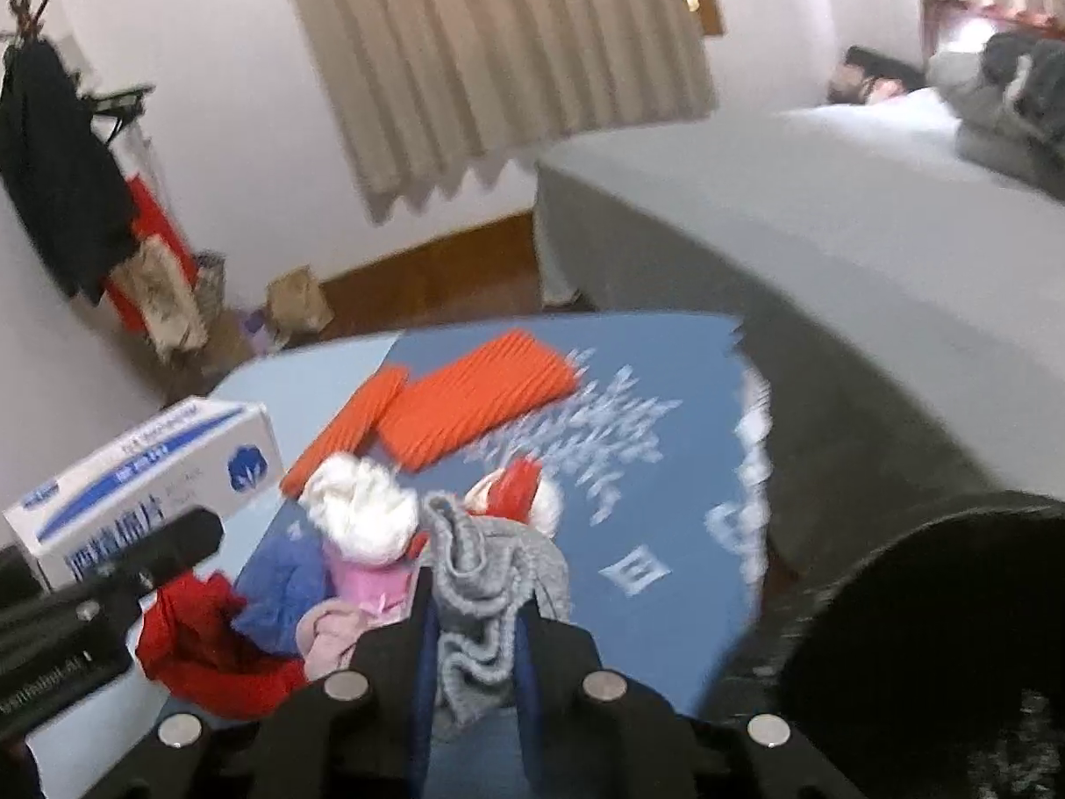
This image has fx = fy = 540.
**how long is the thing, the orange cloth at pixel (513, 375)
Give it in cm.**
Approximately 15.0 centimetres.

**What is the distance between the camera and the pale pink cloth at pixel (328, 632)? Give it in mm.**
Approximately 243 millimetres.

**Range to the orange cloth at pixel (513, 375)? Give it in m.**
Approximately 0.404 metres.

